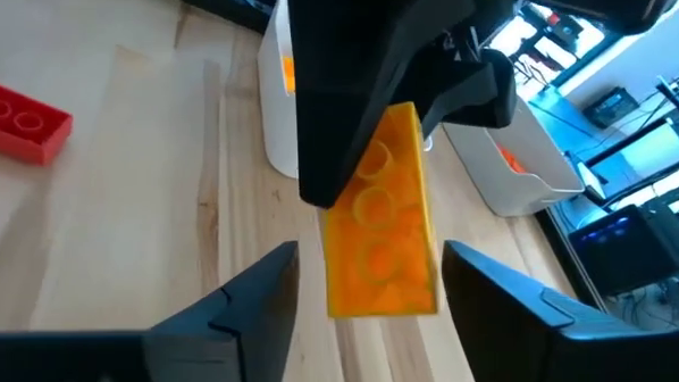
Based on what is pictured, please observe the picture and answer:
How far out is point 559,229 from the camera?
55.7 centimetres

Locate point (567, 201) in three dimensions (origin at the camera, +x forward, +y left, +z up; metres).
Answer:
(3.137, -1.955, -0.093)

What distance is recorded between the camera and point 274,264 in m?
0.09

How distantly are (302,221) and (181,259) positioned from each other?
10.5cm

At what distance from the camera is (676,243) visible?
2205 millimetres

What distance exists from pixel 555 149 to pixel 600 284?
246.7cm

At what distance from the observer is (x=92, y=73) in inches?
10.99

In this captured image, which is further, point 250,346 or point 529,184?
point 529,184

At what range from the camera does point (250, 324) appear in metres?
0.06

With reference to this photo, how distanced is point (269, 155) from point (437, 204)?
21.9 cm

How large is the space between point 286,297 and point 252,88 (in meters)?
0.32

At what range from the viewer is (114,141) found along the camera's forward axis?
10.15 inches

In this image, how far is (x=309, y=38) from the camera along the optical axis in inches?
3.73

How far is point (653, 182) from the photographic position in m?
3.19

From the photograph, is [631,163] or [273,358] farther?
[631,163]

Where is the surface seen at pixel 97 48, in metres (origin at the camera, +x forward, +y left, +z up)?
(0.294, 0.195, 0.115)

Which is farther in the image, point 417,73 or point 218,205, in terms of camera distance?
point 218,205

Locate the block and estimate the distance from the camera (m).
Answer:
(380, 215), 0.103 m
